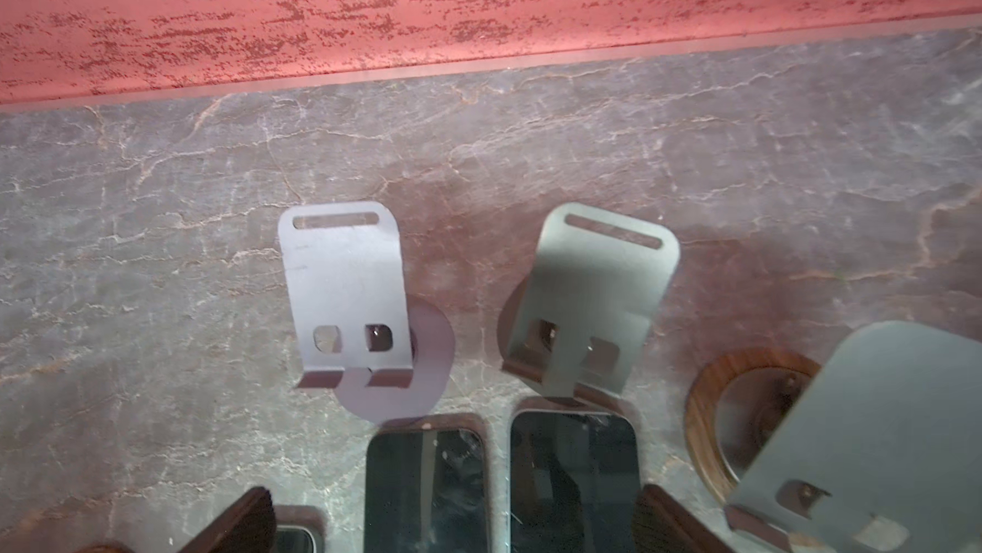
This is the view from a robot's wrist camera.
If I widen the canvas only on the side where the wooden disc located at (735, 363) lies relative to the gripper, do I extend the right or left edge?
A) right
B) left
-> A
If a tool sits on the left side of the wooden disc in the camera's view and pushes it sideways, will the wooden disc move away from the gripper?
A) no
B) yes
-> B
